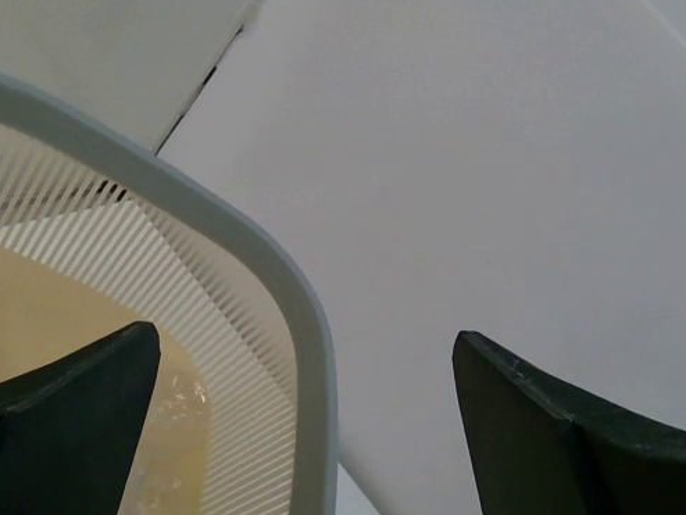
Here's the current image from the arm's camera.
**what is distance of the surface at (396, 103) to the camera
[centimetres]**
56.7 centimeters

**Along the viewing direction, how far away is the surface at (403, 350)? [centimetres]**
62.4 centimeters

**What's the length of the vector from the surface at (199, 390) to the surface at (3, 129)? [centimetres]**
18.8 centimeters

**What's the camera's distance to the surface at (377, 279)? [centimetres]**
62.0 centimeters

**Next: the surface at (460, 170) or the surface at (3, 129), which is closer to the camera?**
the surface at (3, 129)

**How far into the scene is the surface at (199, 390), counting from the camera? [centimetres]**
35.1 centimeters

